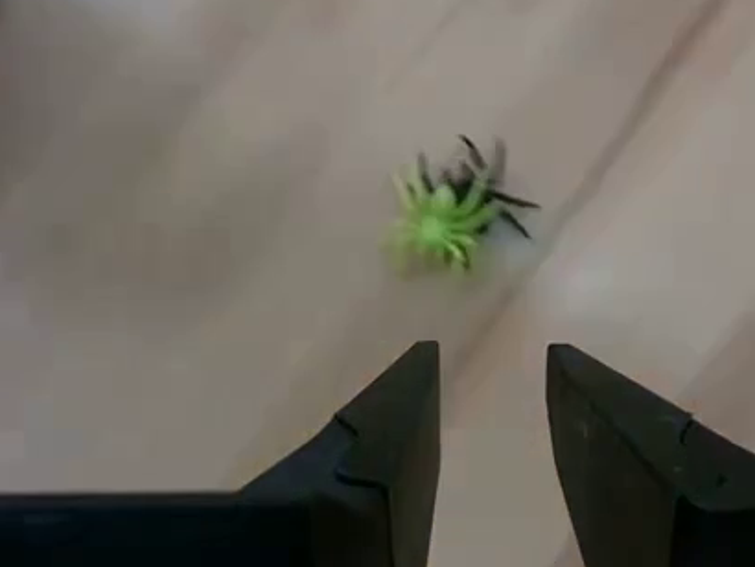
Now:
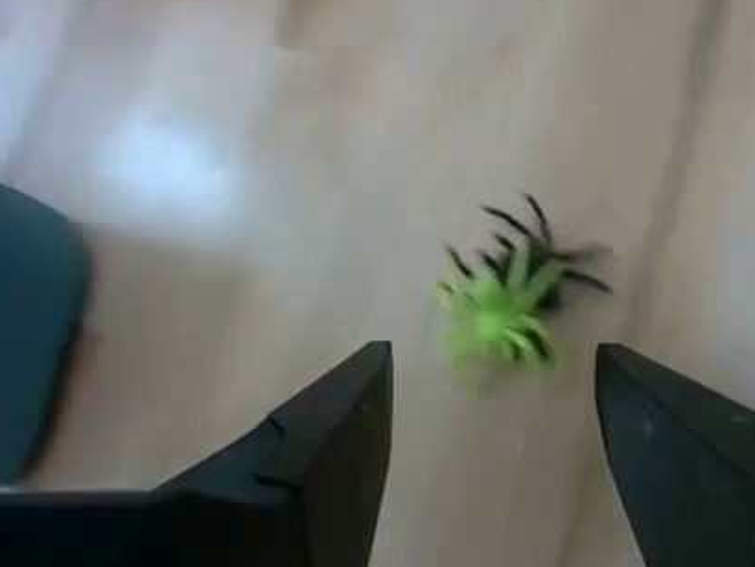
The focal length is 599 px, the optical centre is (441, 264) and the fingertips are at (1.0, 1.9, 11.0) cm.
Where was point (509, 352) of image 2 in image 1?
[442, 254]
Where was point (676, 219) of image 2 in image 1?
[599, 189]
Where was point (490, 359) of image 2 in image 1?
[424, 255]
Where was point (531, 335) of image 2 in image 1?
[463, 249]
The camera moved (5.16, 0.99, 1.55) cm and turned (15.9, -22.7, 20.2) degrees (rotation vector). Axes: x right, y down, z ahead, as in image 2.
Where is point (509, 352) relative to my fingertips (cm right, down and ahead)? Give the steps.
Same point in image 1: (442, 254)
Lens distortion: small
With the camera's turn undone = (442, 254) rotated by (-15.9, 22.7, -20.2) degrees = (721, 383)
Disparity in x = 721 - 509 = 212 px
Pixels from centre = 721 - 441 = 280 px
Depth = (focal length × move right - pixels from centre × move ahead) / disparity = (599 × 5.16 - 280 × 1.55) / 212 = (3090.84 - 434) / 212 = 2656.84 / 212 = 12.5 cm
Right of the camera = (x - centre x) × depth / focal length = (509 - 441) × 12.5 / 599 = 1.4 cm
Down from the camera = (y - centre y) × depth / focal length = (352 - 264) × 12.5 / 599 = 1.8 cm
From the fingertips = (right, down, depth) - fingertips = (1.4, 1.8, 12.5) - (1.0, 1.9, 11.0) = (0.4, -0.1, 1.5) cm
If I closed now, would that point be between the fingertips? maybe
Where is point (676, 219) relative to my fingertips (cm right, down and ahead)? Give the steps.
Same point in image 1: (599, 189)
Lens distortion: small
With the camera's turn undone = (599, 189) rotated by (-15.9, 22.7, -20.2) degrees = (877, 249)
Disparity in x = 877 - 676 = 201 px
Pixels from centre = 877 - 441 = 436 px
Depth = (focal length × move right - pixels from centre × move ahead) / disparity = (599 × 5.16 - 436 × 1.55) / 201 = (3090.84 - 675.8) / 201 = 2415.04 / 201 = 12.0 cm
Right of the camera = (x - centre x) × depth / focal length = (676 - 441) × 12.0 / 599 = 4.7 cm
Down from the camera = (y - centre y) × depth / focal length = (219 - 264) × 12.0 / 599 = -0.9 cm
From the fingertips = (right, down, depth) - fingertips = (4.7, -0.9, 12.0) - (1.0, 1.9, 11.0) = (3.7, -2.8, 1.0) cm
If I closed now, would that point be between the fingertips? no
